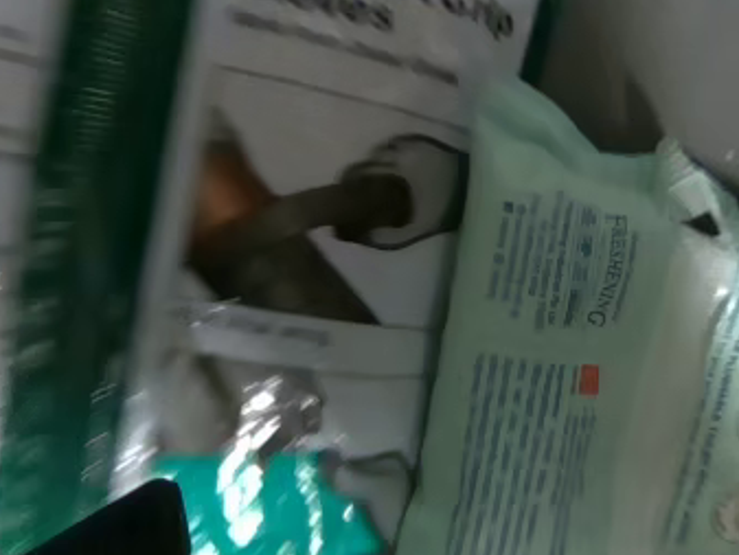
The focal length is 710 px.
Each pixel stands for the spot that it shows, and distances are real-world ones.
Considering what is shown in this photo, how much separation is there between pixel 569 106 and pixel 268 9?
60 millimetres

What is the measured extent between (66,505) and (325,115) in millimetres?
79

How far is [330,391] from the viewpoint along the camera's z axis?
12.9 centimetres

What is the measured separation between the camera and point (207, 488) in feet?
0.419

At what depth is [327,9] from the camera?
0.123 meters

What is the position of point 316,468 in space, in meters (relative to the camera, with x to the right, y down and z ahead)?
(-0.009, 0.034, 0.130)

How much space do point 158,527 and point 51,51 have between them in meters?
0.074

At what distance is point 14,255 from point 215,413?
4.0 centimetres

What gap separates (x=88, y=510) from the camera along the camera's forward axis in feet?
0.415

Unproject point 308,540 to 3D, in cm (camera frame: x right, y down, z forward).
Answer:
(-1.1, 4.7, 13.1)

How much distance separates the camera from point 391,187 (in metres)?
0.127

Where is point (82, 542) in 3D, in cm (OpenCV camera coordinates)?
(-3.0, 2.8, 7.9)

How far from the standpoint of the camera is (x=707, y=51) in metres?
0.142

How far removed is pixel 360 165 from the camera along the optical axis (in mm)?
126

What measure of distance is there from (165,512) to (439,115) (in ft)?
0.256

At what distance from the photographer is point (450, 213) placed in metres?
0.131

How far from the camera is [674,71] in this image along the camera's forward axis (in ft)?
0.465

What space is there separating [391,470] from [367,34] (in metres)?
0.078
